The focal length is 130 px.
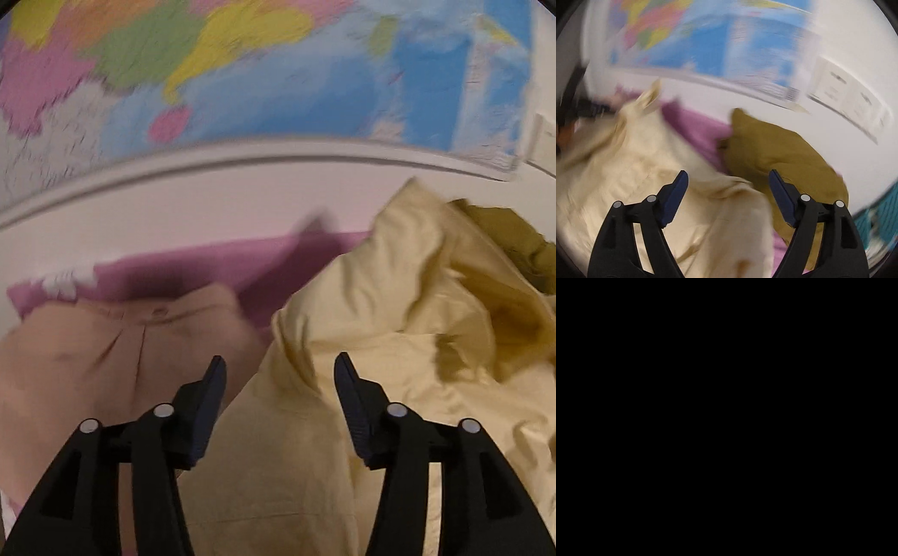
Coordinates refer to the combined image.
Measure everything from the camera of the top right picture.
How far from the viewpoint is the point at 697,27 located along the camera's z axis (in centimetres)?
23.5

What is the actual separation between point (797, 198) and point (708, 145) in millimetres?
254

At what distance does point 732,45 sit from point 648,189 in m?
0.35

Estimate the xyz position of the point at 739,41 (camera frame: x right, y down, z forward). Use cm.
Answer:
(2.6, -21.8, 23.2)

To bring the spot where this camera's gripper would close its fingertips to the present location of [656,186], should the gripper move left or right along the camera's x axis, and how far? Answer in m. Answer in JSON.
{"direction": "left", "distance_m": 0.135}

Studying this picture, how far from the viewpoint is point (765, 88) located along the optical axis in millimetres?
286

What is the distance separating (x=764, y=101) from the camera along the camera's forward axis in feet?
1.01

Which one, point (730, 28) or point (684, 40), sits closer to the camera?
point (730, 28)

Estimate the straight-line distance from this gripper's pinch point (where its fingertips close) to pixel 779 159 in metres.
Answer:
0.14

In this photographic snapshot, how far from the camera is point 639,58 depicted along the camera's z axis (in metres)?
0.35

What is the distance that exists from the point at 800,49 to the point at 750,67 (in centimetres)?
12.1

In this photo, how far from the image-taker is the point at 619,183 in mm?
193

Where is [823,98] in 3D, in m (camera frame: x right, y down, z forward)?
(0.218, -0.095, 0.232)

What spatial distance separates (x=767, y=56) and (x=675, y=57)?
25.8 cm

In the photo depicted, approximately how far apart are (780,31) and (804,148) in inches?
9.89

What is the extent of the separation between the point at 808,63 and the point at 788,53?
0.153 ft

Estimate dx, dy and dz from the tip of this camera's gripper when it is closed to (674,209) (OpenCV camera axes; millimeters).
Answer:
(-37, 10, -53)

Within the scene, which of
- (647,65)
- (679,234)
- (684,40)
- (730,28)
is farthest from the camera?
(647,65)

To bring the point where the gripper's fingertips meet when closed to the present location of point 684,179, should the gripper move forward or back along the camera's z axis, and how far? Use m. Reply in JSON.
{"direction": "back", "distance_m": 0.028}

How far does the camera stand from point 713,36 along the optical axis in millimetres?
242

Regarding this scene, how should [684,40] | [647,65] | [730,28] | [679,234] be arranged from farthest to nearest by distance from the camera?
[647,65]
[684,40]
[730,28]
[679,234]

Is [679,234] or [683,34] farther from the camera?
[683,34]

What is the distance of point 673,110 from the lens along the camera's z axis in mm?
349

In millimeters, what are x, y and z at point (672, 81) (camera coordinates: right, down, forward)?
(-178, -188, 374)

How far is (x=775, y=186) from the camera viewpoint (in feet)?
0.32

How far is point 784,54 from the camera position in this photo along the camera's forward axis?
0.708 feet

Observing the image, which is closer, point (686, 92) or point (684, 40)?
point (684, 40)
